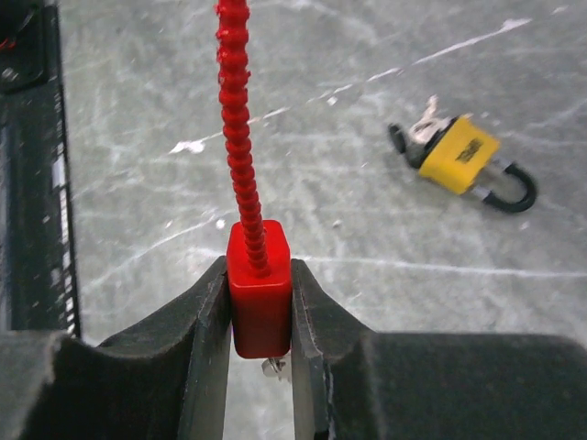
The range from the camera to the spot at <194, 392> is 8 cm.
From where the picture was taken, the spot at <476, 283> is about 28 cm away.
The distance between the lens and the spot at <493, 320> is 27 cm.
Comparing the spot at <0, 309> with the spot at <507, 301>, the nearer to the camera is the spot at <507, 301>.
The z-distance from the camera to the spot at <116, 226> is 34 cm.
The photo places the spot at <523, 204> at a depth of 28 cm.
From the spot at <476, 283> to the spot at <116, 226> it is 29 cm.
